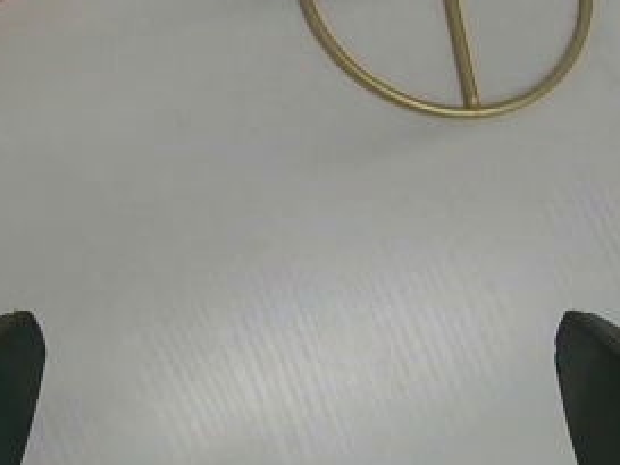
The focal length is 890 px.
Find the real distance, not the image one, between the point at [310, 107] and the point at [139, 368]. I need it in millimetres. 130 millimetres
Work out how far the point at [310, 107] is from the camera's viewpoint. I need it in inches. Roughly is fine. 15 inches
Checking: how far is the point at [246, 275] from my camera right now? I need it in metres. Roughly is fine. 0.36 metres
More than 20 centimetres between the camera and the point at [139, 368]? Yes
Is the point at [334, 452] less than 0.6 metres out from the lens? Yes
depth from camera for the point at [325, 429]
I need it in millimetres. 351 millimetres
